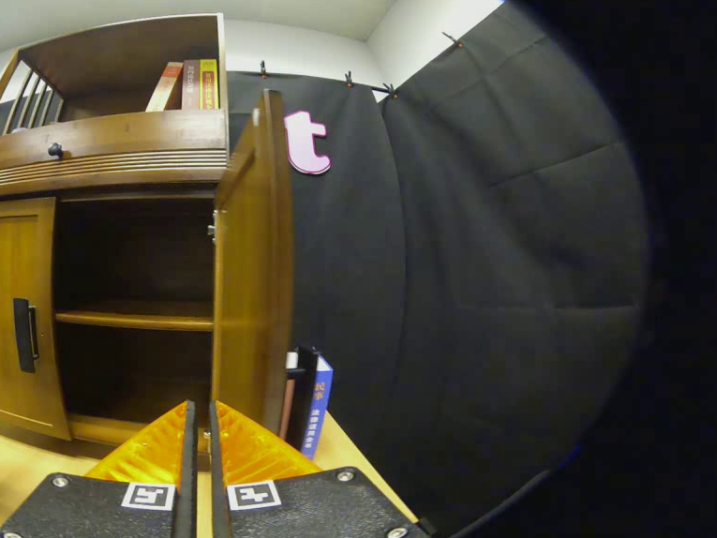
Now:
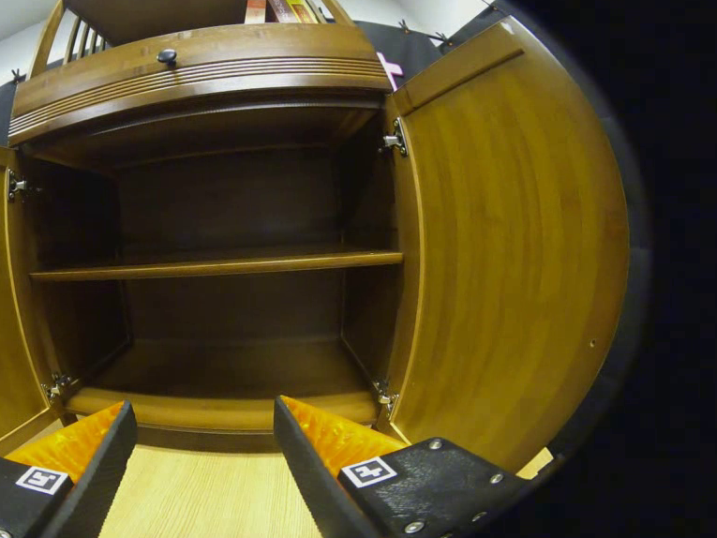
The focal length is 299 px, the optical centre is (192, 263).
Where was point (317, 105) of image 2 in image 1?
[164, 196]
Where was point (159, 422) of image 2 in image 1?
[40, 426]
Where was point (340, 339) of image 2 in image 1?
hidden
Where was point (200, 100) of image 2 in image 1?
[73, 190]
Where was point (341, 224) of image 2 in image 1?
hidden
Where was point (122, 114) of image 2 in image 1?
[23, 194]
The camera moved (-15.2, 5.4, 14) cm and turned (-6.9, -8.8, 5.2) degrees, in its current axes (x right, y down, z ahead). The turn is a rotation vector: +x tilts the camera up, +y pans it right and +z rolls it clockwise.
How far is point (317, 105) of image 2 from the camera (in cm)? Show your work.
Match in image 1: (164, 196)
Lens distortion: too large to triangulate
Depth ≈ 29.9 cm
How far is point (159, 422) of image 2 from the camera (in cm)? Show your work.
Match in image 1: (40, 426)
Lens distortion: too large to triangulate
Depth ≈ 43.0 cm
